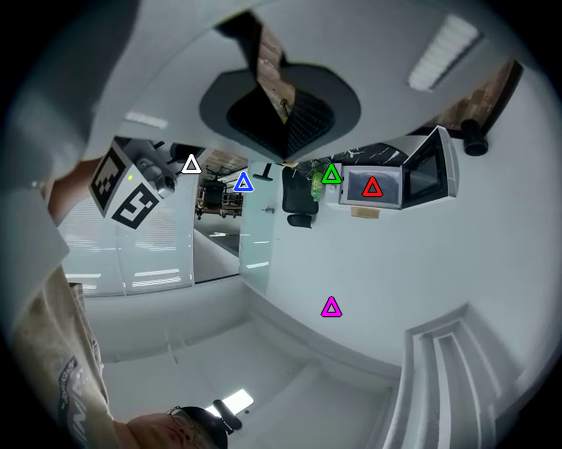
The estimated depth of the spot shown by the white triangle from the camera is 17 centimetres.
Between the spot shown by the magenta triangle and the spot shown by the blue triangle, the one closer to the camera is the spot shown by the magenta triangle.
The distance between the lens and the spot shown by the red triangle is 80 centimetres.
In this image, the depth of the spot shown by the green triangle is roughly 70 centimetres.
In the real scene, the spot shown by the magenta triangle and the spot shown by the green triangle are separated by 145 centimetres, point to point.
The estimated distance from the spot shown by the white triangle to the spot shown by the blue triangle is 302 centimetres.
